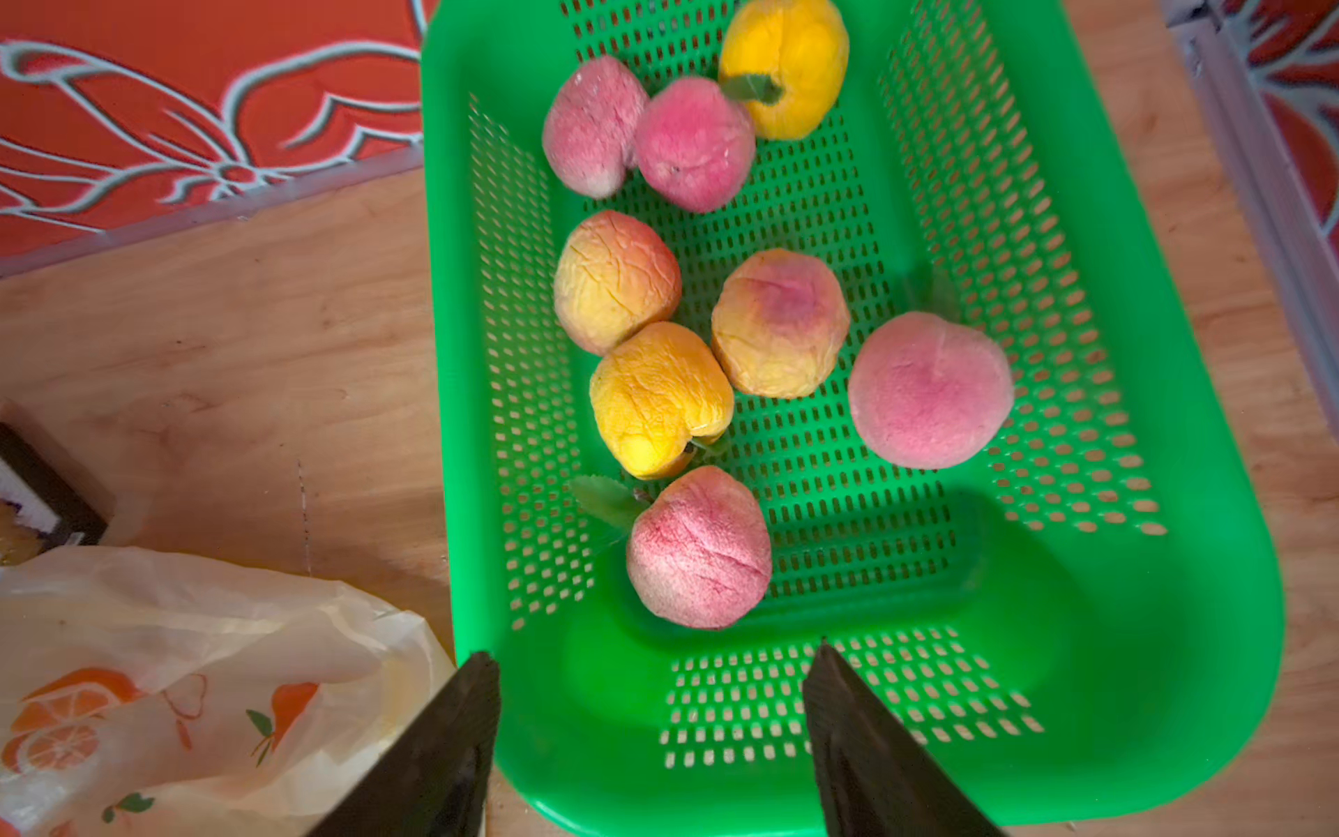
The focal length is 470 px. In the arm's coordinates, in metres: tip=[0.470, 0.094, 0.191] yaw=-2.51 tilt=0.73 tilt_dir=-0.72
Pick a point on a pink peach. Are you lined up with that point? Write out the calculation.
Pink peach: at (701, 546)
Where the gripper would land if it went straight down: (704, 604)
Error right in the picture ≈ -0.001 m
Error up in the picture ≈ 0.022 m
Picture right, in the arm's axes = (cos(yaw), sin(yaw)) = (cos(-2.51), sin(-2.51)) = (-0.807, -0.590)
Picture up, in the arm's axes = (-sin(yaw), cos(yaw)) = (0.590, -0.807)
Move = error right · picture right + error up · picture up = -0.001 · (-0.807, -0.590) + 0.022 · (0.590, -0.807) = (0.014, -0.017) m
Target = tip + move = (0.470, 0.094) + (0.014, -0.017) = (0.484, 0.077) m
Distance to move = √(0.014² + (-0.017)²) = 0.022 m
Lined up (within 0.02 m)? 0.022 ≥ 0.02, so no
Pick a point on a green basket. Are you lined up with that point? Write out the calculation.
Green basket: at (1196, 579)
Where the gripper would land if it went straight down: (704, 604)
Error right in the picture ≈ 0.157 m
Error up in the picture ≈ 0.015 m
Picture right, in the arm's axes = (cos(yaw), sin(yaw)) = (cos(-2.51), sin(-2.51)) = (-0.807, -0.590)
Picture up, in the arm's axes = (-sin(yaw), cos(yaw)) = (0.590, -0.807)
Move = error right · picture right + error up · picture up = 0.157 · (-0.807, -0.590) + 0.015 · (0.590, -0.807) = (-0.118, -0.105) m
Target = tip + move = (0.470, 0.094) + (-0.118, -0.105) = (0.352, -0.011) m
Distance to move = √((-0.118)² + (-0.105)²) = 0.158 m
Lined up (within 0.02 m)? 0.158 ≥ 0.02, so no
